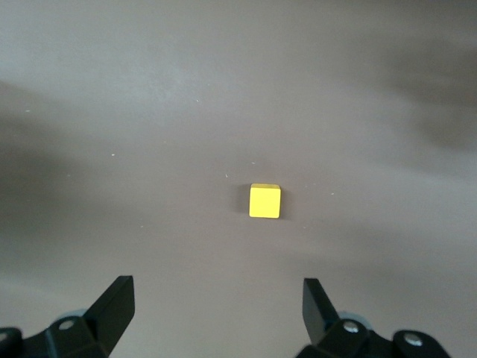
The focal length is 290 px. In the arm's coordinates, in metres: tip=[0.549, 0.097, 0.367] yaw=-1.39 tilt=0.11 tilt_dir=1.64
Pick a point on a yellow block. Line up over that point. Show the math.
Yellow block: pixel (265, 195)
Spot straight below the gripper: (253, 196)
Error right in the image ≈ 0.019 m
Error up in the image ≈ 0.001 m
Image right, in the arm's axes = (cos(yaw), sin(yaw)) = (cos(-1.39), sin(-1.39)) = (0.180, -0.984)
Image up, in the arm's axes = (-sin(yaw), cos(yaw)) = (0.984, 0.180)
Move = error right × image right + error up × image up = 0.019 × (0.180, -0.984) + 0.001 × (0.984, 0.180) = (0.004, -0.019) m
Target = tip + move = (0.549, 0.097) + (0.004, -0.019) = (0.553, 0.078) m
Distance to move = √(0.004² + (-0.019)²) = 0.019 m
Already lined up (within 0.02 m)? 0.019 < 0.02, so yes
